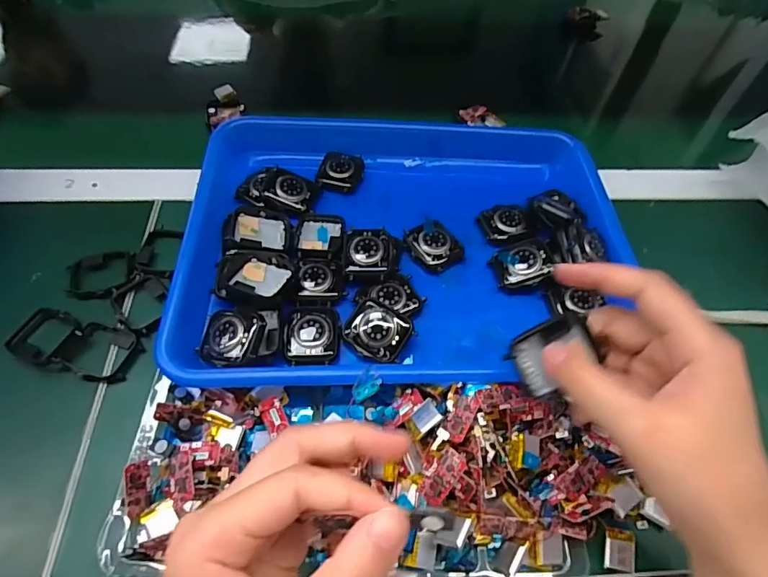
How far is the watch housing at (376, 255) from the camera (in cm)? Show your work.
Edge pixels: (343, 255), (400, 255)
Actual size ~ 4.2 cm
Size in the image = 400 - 343 = 57 px
Focal length ~ 460 px
Depth = focal length * actual size / size in the image = 460 * 4.2 / 57 = 33.9 cm
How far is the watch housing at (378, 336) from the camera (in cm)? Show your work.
Edge pixels: (348, 319), (403, 348)
Actual size ~ 4.2 cm
Size in the image = sqrt((403 - 348)**2 + (348 - 319)**2) = 62 px
Depth = focal length * actual size / size in the image = 460 * 4.2 / 62 = 31.2 cm
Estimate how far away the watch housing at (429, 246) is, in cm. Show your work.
Edge pixels: (421, 223), (447, 269)
Actual size ~ 4.1 cm
Size in the image = sqrt((447 - 421)**2 + (269 - 223)**2) = 53 px
Depth = focal length * actual size / size in the image = 460 * 4.1 / 53 = 35.6 cm
